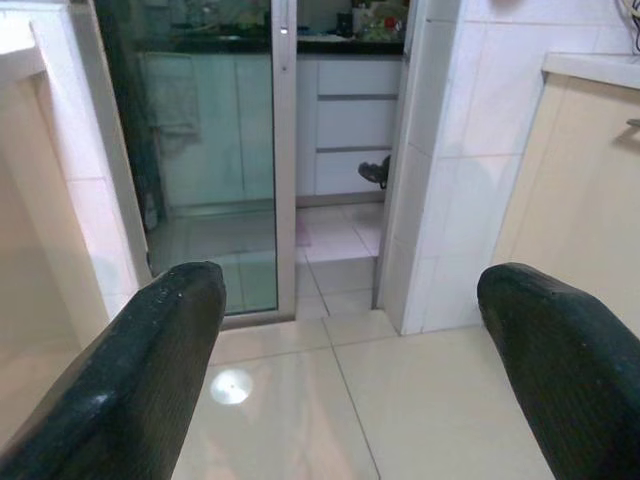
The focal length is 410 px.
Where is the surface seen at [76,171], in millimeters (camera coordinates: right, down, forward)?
(-436, -126, 725)

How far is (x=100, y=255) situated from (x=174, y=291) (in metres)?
0.850

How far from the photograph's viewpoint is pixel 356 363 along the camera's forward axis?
1.097 metres

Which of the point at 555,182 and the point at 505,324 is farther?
the point at 555,182

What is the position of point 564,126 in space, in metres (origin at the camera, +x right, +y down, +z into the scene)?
(0.506, -0.243, 0.849)

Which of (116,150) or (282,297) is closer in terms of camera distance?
(116,150)

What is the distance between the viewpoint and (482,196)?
0.987m

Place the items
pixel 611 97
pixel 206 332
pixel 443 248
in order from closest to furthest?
pixel 206 332, pixel 611 97, pixel 443 248

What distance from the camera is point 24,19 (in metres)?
0.601

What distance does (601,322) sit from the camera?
68mm

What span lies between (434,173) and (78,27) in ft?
2.382

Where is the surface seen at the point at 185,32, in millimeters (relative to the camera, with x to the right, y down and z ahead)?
(-279, -430, 833)

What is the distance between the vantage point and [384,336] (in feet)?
3.883

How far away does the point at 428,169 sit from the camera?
3.063 feet

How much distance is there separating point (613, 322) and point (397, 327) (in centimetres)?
115.9

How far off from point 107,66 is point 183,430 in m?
0.898

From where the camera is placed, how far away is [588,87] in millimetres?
792

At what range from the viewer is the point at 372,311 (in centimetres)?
126.7

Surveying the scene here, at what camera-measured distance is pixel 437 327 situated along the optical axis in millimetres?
1196

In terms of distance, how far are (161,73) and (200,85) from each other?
0.263 ft

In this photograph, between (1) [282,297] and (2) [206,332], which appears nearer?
(2) [206,332]

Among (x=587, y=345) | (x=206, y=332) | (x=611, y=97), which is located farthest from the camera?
(x=611, y=97)

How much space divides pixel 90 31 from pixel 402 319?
0.968 metres
